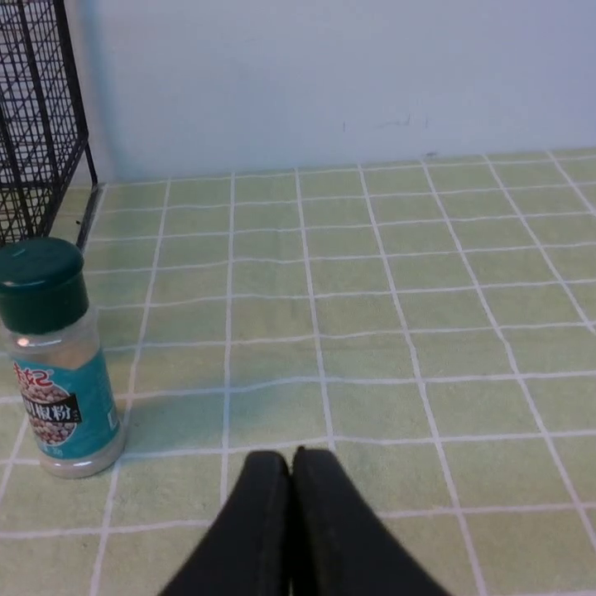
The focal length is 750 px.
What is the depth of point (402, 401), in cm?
36.2
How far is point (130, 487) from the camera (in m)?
0.328
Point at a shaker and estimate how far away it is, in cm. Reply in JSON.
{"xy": [56, 357], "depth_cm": 29.6}
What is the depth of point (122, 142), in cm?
56.8
